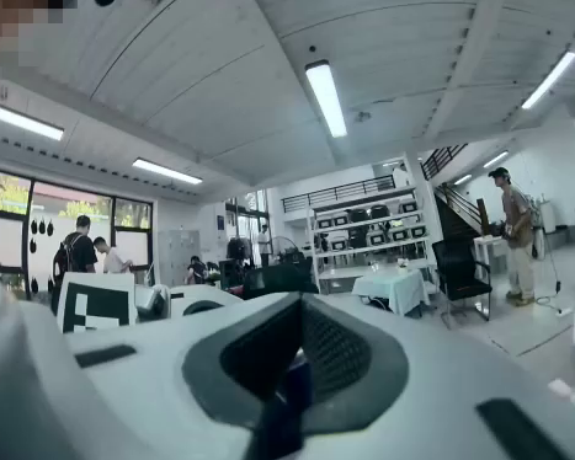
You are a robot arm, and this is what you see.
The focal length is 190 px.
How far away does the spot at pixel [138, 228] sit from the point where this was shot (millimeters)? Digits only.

3559

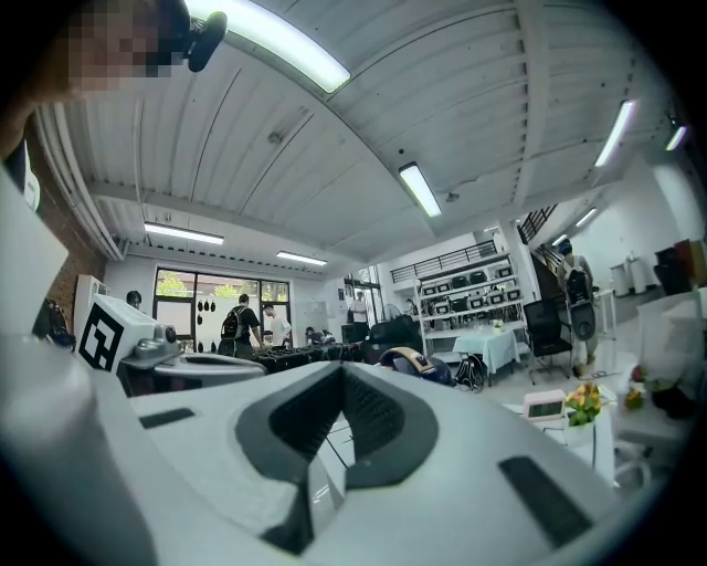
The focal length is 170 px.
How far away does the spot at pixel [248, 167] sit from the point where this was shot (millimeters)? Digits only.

1490

